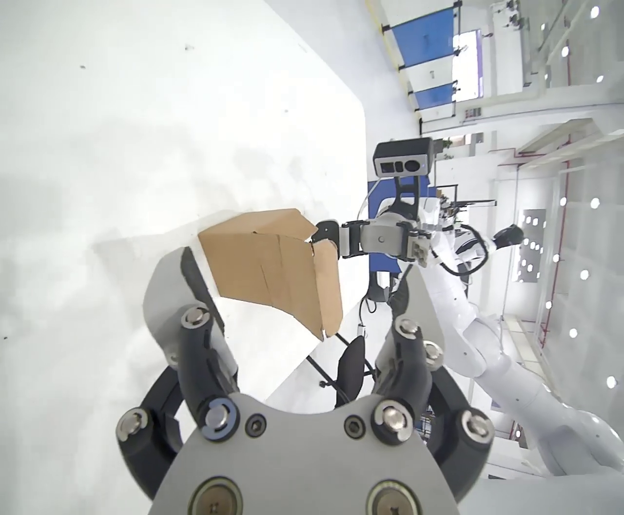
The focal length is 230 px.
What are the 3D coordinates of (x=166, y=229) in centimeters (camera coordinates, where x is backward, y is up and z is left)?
(-22.2, 3.3, 13.3)

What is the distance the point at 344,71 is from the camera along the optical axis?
8.062ft

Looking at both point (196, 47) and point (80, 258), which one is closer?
point (80, 258)

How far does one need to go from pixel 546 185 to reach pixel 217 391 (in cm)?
760.0

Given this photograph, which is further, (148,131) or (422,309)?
(148,131)

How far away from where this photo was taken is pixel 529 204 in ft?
16.63

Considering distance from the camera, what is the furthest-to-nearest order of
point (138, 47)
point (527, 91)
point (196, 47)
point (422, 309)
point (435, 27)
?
1. point (527, 91)
2. point (435, 27)
3. point (196, 47)
4. point (138, 47)
5. point (422, 309)

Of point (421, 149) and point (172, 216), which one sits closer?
point (172, 216)

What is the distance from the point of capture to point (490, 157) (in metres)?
5.41

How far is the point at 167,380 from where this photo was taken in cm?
8.0

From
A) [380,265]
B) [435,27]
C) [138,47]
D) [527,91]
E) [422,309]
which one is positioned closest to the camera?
[422,309]

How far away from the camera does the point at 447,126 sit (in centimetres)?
518.3

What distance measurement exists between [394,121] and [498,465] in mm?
7377

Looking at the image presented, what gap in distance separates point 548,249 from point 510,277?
0.99 meters

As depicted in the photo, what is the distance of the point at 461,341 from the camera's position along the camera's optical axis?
1.411ft

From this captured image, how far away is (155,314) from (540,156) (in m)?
7.97

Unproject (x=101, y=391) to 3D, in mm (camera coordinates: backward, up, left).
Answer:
(-177, -103, 165)

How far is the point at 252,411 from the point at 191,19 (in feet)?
1.16

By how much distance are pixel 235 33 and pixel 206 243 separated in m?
0.27

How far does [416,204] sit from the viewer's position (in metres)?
0.34

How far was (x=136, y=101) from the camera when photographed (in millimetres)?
191

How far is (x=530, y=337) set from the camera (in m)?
5.08

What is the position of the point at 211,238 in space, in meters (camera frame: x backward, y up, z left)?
(-0.239, 0.027, 0.095)
